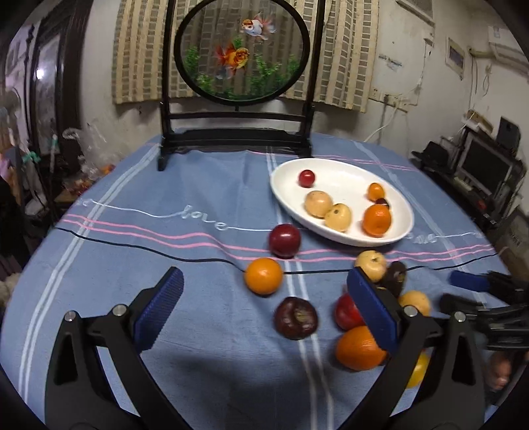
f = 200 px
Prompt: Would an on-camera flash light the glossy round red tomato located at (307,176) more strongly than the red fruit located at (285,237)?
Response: No

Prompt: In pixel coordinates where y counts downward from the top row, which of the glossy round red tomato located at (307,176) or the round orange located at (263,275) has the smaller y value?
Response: The glossy round red tomato

